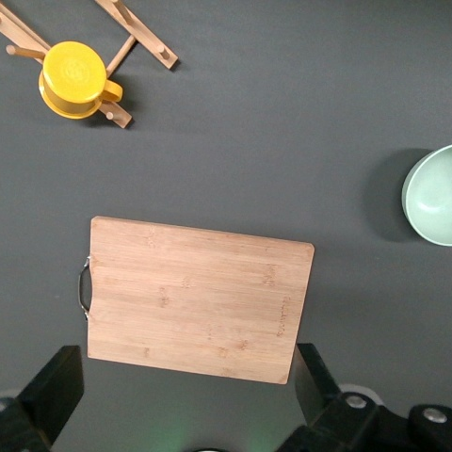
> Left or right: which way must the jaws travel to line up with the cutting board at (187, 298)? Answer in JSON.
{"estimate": "left"}
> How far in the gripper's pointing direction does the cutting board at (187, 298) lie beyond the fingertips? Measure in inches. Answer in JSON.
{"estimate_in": 15.5}
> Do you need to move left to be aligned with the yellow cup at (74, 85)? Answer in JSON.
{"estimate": true}
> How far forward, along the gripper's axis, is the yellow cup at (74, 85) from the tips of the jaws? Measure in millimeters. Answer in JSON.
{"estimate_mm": 256}
